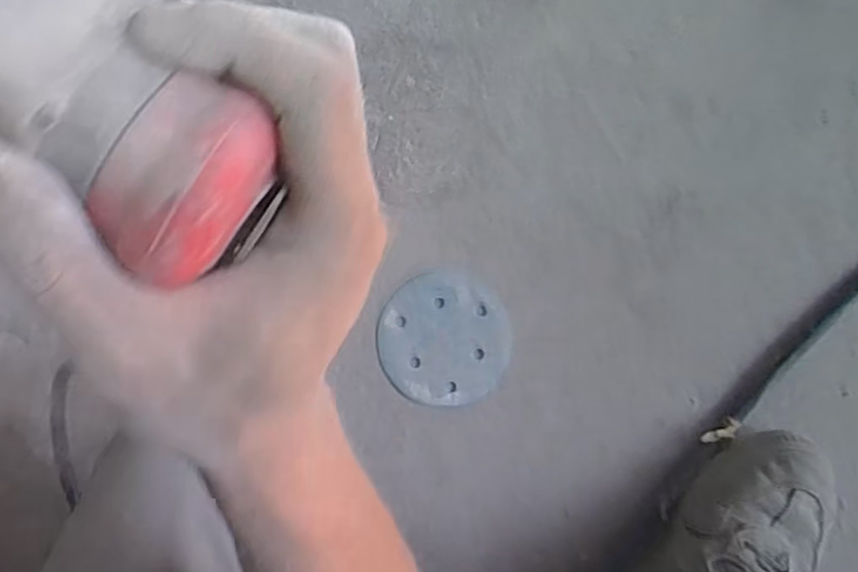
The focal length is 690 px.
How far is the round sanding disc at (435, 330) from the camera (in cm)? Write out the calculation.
Edge pixels: (443, 270), (443, 408)
True span ≈ 12.4 cm
Apparent span = 408 − 270 = 138 px
Depth = focal length × true span ÷ apparent span = 690 × 12.4 ÷ 138 = 62.0 cm
